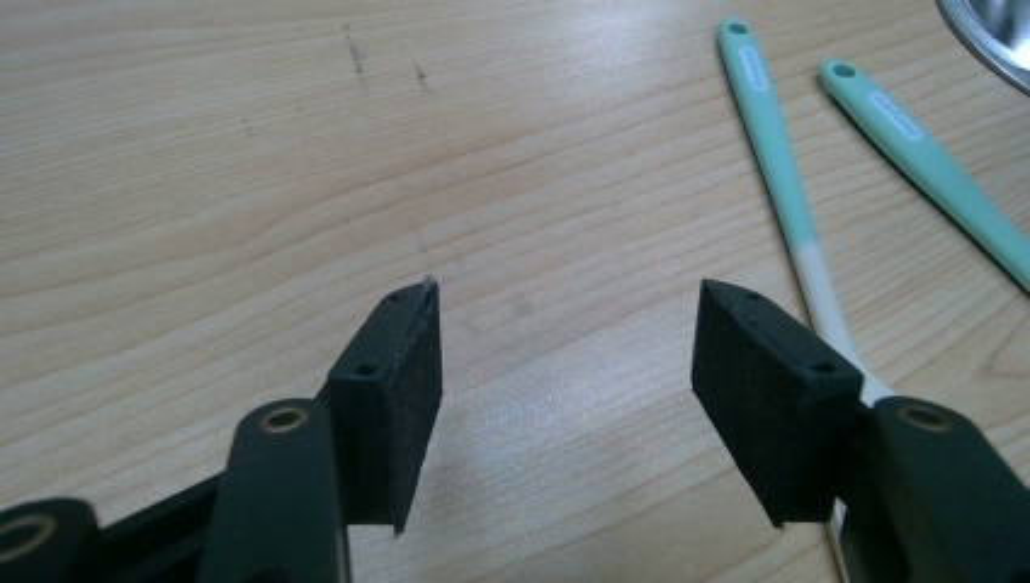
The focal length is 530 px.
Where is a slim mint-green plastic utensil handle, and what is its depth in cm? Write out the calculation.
Pixel: (887, 125)
Endpoints: (917, 186), (948, 155)
Size in the image = √((948 − 917)² + (186 − 155)²) = 44 px
Physical size ≈ 1.5 cm
Depth = focal length × physical size / size in the image = 530 × 1.5 / 44 = 18.1 cm
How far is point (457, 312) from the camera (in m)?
0.152
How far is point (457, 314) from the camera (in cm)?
15.2
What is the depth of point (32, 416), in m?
0.135
